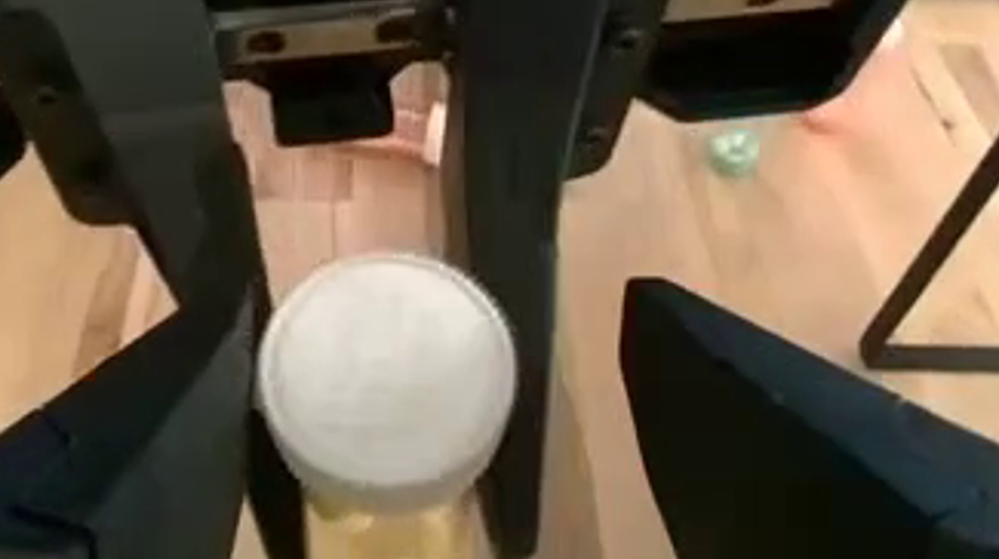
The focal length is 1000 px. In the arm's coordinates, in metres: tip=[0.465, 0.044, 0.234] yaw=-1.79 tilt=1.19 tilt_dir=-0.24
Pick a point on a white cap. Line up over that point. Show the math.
White cap: at (385, 348)
Spot straight below the gripper: (456, 317)
Gap right in the image ≈ -0.008 m
Gap up in the image ≈ -0.008 m
Image right, in the arm's axes = (cos(yaw), sin(yaw)) = (cos(-1.79), sin(-1.79)) = (-0.217, -0.976)
Image up, in the arm's axes = (-sin(yaw), cos(yaw)) = (0.976, -0.217)
Move = gap right · image right + gap up · image up = -0.008 · (-0.217, -0.976) + (-0.008) · (0.976, -0.217) = (-0.006, 0.010) m
Goal = tip + move = (0.465, 0.044) + (-0.006, 0.010) = (0.459, 0.054) m
Length of the move = √((-0.006)² + 0.010²) = 0.012 m
Already lined up (within 0.02 m)? 0.012 < 0.02, so yes
